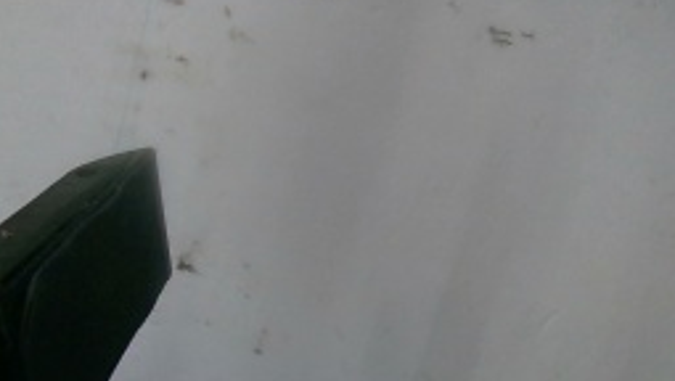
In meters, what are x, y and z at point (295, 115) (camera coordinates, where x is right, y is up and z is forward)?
(-0.015, 0.028, 0.211)

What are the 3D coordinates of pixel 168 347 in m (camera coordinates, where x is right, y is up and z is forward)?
(-0.063, -0.059, 0.222)

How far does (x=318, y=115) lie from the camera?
0.209 meters

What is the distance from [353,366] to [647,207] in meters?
0.115

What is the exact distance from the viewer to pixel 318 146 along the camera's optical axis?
8.25 inches

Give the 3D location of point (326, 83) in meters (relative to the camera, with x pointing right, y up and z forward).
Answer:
(-0.004, 0.040, 0.209)

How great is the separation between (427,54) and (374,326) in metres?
0.099

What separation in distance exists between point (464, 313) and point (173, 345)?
0.109 m

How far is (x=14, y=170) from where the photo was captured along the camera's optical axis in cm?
23.7

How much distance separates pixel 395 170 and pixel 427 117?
0.072 feet

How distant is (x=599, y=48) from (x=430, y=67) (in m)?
0.058

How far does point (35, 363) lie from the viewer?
0.066 metres

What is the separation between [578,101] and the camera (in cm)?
19.1

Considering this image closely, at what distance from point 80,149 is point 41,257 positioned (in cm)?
17.7

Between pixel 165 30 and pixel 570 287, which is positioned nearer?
pixel 570 287

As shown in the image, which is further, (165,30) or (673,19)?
(165,30)

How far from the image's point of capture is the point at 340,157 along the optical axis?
208 mm

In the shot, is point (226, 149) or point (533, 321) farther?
point (226, 149)

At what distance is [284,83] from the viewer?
212 mm

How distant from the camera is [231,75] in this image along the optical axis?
8.53 inches

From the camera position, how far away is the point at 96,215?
7.7 cm
